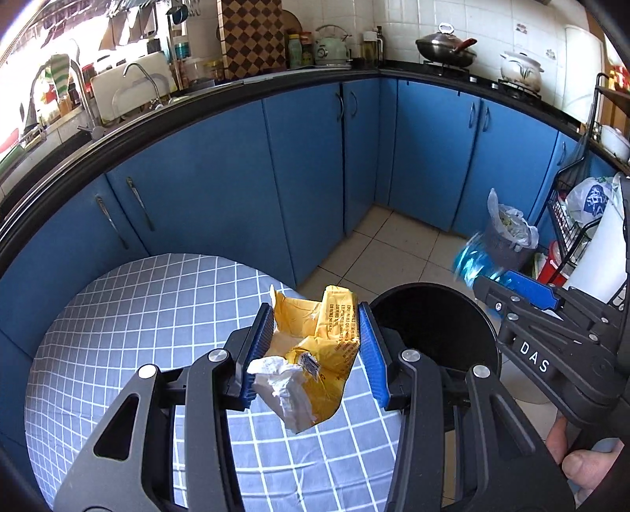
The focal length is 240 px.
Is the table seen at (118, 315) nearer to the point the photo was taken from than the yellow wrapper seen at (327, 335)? No
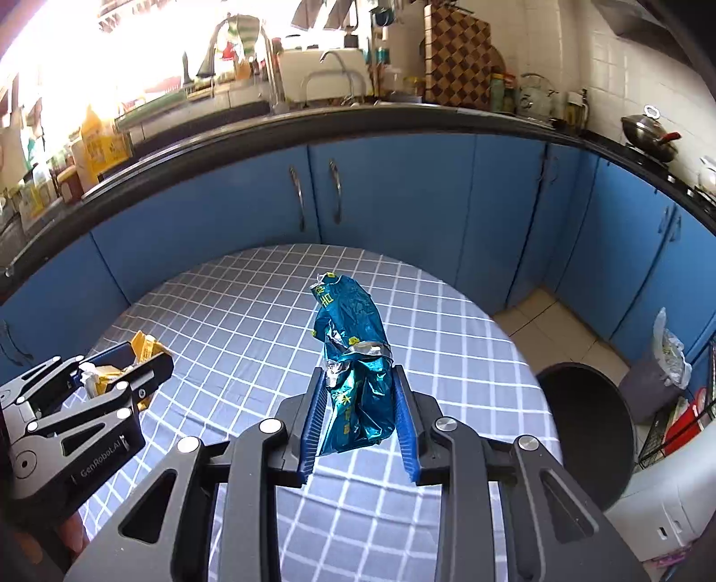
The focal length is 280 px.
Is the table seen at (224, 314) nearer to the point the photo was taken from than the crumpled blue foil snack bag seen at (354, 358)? No
